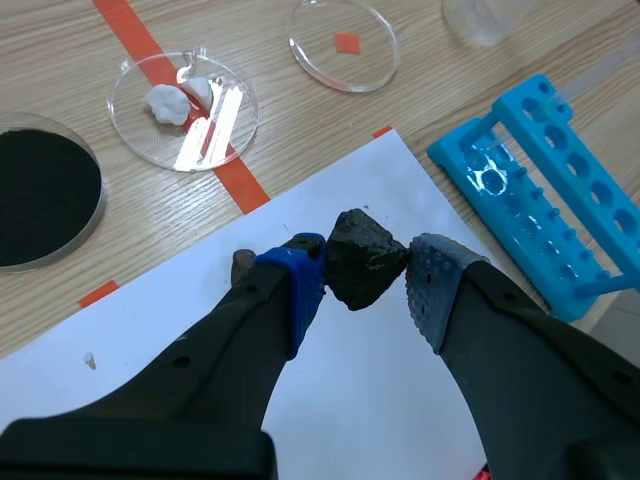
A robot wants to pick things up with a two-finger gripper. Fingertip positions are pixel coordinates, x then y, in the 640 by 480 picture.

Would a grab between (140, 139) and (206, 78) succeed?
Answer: No

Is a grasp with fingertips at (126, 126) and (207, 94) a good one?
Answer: No

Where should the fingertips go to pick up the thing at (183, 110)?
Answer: [[161, 71], [183, 154]]

